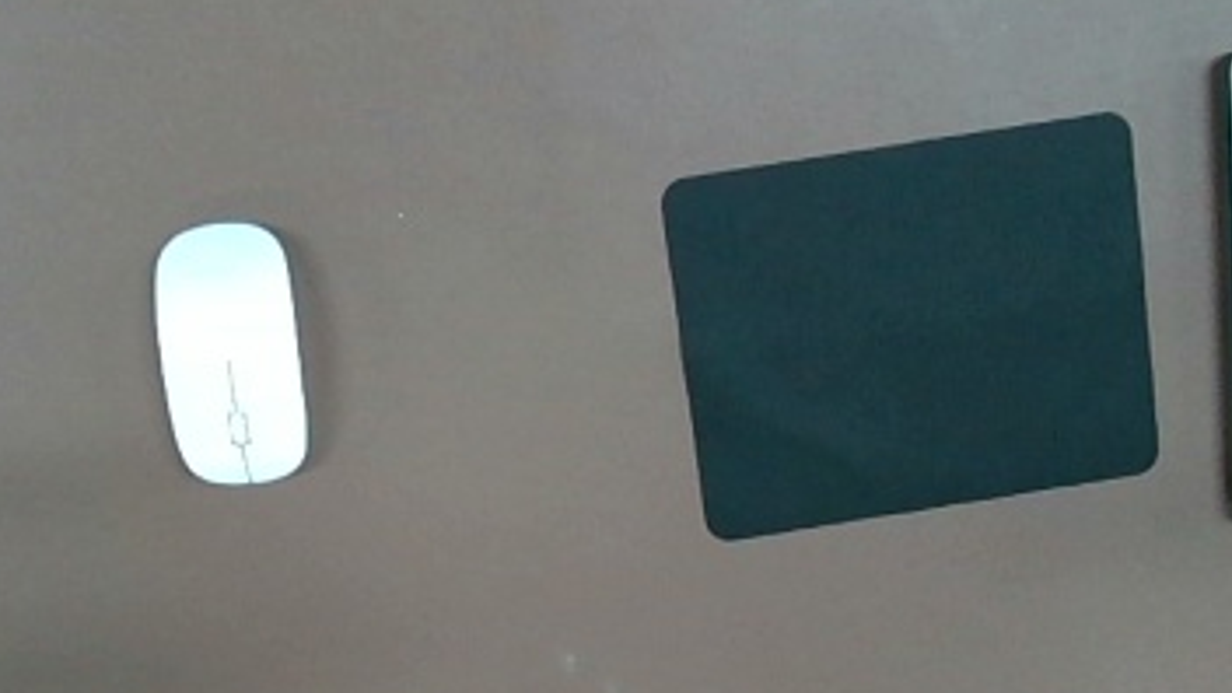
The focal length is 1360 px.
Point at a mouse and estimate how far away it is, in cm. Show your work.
Location: (232, 355)
Edges: (215, 224), (244, 485)
Span in the image = sqrt((244 - 215)^2 + (485 - 224)^2) = 263 px
Actual span ≈ 11.3 cm
Depth = focal length * actual span / span in the image = 1360 * 11.3 / 263 = 58.4 cm
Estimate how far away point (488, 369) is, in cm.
59.3
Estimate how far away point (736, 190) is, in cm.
58.5
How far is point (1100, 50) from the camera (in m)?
0.581
